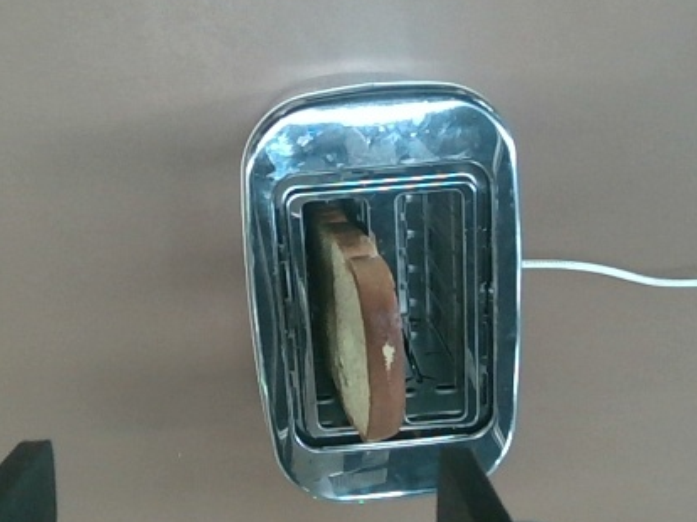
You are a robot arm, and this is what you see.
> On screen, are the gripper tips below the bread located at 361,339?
Yes.
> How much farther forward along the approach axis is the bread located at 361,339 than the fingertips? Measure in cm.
The bread located at 361,339: 15.7 centimeters.
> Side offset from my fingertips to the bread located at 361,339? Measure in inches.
Roughly 1.7 inches to the right.
